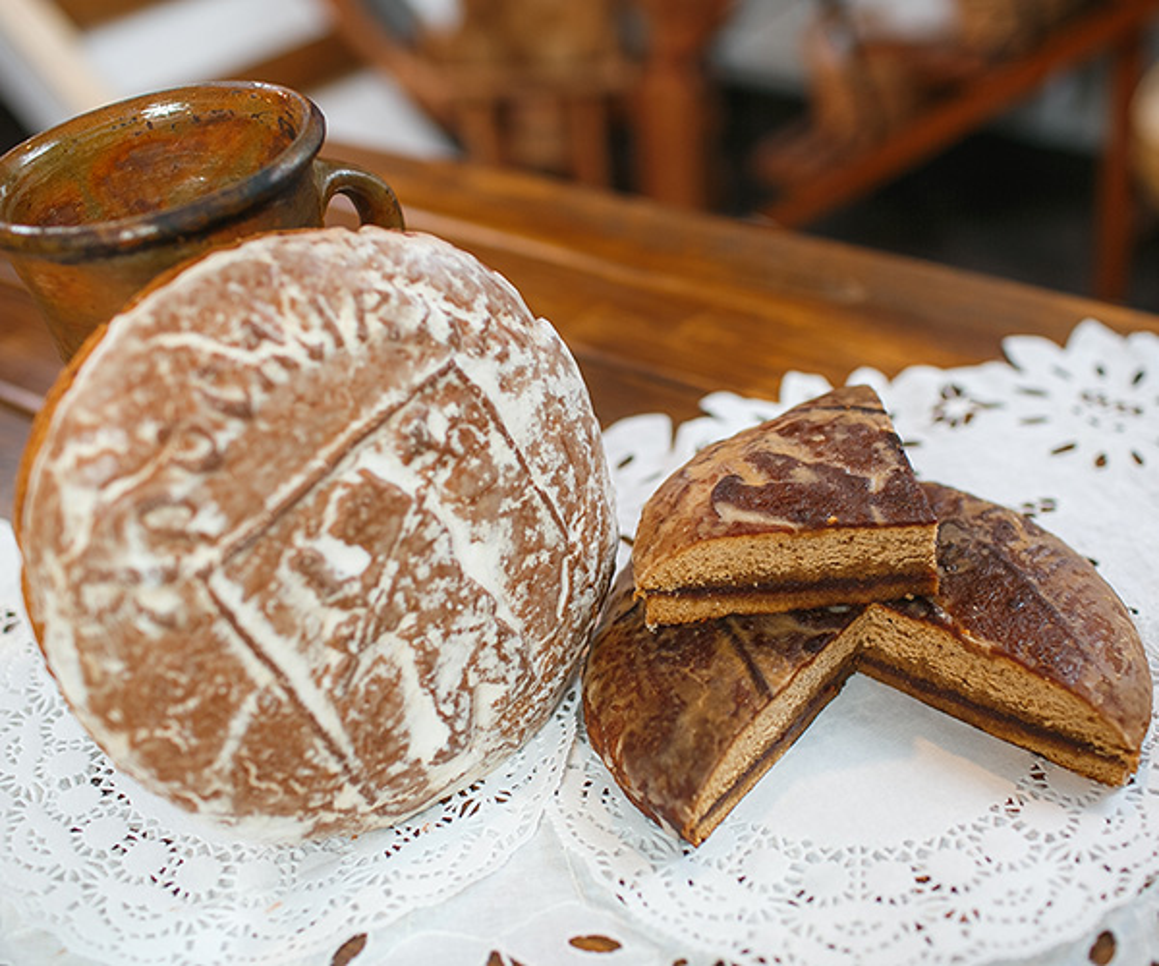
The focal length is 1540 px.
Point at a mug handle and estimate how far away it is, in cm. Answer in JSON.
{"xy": [360, 192], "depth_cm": 45.1}
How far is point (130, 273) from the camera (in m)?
0.406
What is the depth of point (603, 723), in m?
0.457
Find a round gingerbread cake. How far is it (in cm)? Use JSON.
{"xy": [317, 530], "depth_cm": 39.8}
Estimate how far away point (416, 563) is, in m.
0.415
